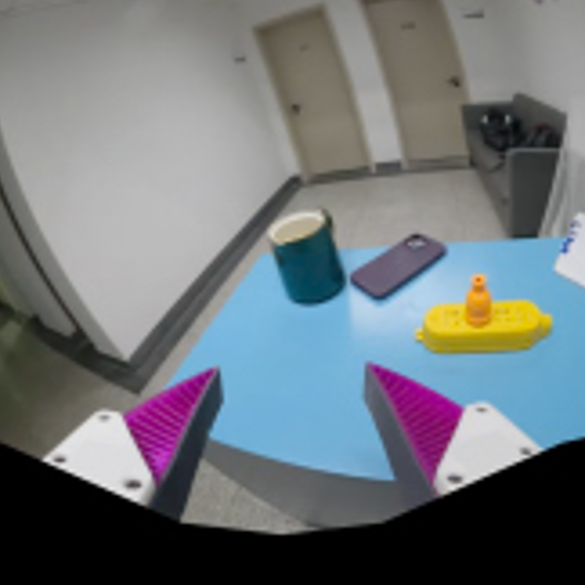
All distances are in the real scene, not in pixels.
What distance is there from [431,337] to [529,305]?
13.6cm

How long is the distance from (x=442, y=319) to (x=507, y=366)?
0.10 metres

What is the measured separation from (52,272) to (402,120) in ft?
11.79

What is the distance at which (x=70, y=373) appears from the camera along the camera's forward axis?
6.041 ft

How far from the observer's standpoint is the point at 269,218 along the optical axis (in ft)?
10.64

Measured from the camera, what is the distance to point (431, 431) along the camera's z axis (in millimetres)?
95

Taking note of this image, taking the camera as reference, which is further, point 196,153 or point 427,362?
point 196,153

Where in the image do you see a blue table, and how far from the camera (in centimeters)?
(312, 388), 36.9 centimeters

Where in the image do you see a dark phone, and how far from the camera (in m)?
(399,265), 0.487 m

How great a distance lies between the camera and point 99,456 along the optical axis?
0.07 metres

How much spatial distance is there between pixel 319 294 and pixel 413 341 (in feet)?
0.53

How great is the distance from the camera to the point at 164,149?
78.33 inches

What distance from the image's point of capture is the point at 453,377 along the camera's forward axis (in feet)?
1.03

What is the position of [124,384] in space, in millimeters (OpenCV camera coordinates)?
(-989, 586, 1648)

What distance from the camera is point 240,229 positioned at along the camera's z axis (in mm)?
2882

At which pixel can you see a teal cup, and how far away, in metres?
(308, 254), 0.441 metres

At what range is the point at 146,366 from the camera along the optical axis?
1755 mm

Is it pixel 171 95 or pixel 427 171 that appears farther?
pixel 427 171

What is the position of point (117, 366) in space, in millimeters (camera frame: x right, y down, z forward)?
(-1123, 519, 1794)

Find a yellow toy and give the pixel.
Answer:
[482, 315]
